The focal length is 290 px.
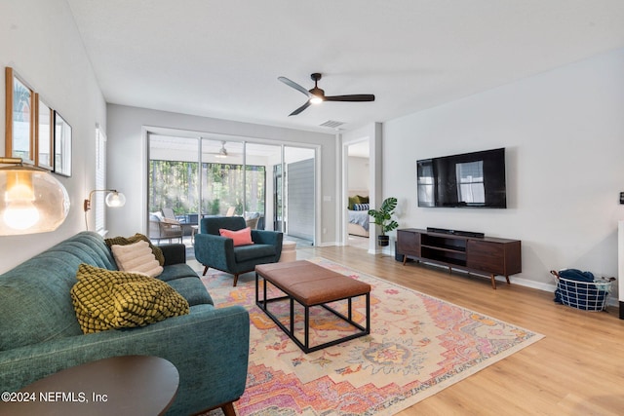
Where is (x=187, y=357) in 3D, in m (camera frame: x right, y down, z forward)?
(-0.51, 0.61, 1.19)

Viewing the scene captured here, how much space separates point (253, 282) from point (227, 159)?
2804mm

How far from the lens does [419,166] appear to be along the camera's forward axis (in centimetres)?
498

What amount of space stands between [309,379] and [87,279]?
1.34 m

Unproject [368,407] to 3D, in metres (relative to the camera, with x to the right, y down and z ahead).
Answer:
(0.30, 1.07, 1.55)

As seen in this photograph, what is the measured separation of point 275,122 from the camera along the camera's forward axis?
228 inches

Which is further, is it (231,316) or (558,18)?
(558,18)

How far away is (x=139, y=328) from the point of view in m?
1.15

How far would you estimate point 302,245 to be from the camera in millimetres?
6523

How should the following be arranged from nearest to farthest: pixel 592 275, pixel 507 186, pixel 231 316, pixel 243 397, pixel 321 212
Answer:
pixel 231 316
pixel 243 397
pixel 592 275
pixel 507 186
pixel 321 212

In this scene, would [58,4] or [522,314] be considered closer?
[58,4]

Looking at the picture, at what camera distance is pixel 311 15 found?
245 centimetres

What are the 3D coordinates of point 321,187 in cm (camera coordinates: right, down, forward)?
(21, -47, 657)

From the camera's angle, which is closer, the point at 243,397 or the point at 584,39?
the point at 243,397

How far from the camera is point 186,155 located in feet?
17.6

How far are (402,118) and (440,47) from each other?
2546 mm

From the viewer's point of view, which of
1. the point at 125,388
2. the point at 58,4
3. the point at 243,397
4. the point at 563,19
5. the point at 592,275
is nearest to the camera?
the point at 125,388

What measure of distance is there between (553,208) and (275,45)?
3.68 m

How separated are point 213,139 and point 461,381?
5.25 metres

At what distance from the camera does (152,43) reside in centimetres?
289

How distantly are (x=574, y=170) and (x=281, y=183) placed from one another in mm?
4835

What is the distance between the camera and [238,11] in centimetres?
240

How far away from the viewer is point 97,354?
1027 mm
